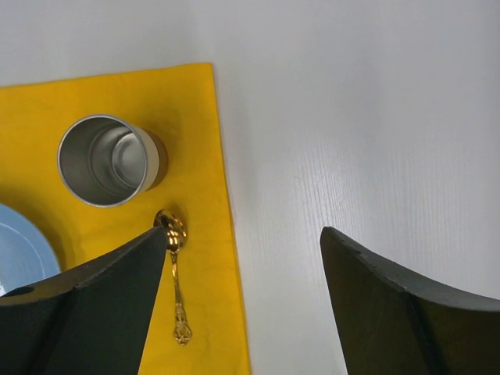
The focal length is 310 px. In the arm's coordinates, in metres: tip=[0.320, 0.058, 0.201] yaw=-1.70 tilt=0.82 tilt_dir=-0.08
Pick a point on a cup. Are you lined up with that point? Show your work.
Cup: at (109, 160)
Where the gripper would land if lowered vertically: (252, 198)
Gap right in the image: about -0.151 m
Gap up in the image: about 0.040 m
Image right, in the arm's axes = (cos(yaw), sin(yaw)) = (cos(-1.70), sin(-1.70)) = (-0.129, -0.992)
Image up, in the arm's axes = (-sin(yaw), cos(yaw)) = (0.992, -0.129)
Move = gap right * image right + gap up * image up = -0.151 * (-0.129, -0.992) + 0.040 * (0.992, -0.129) = (0.059, 0.145) m
Goal = tip + move = (0.320, 0.058) + (0.059, 0.145) = (0.379, 0.203) m
Distance to move = sqrt(0.059^2 + 0.145^2) = 0.157 m
Lined up (within 0.02 m)? 0.157 >= 0.02, so no
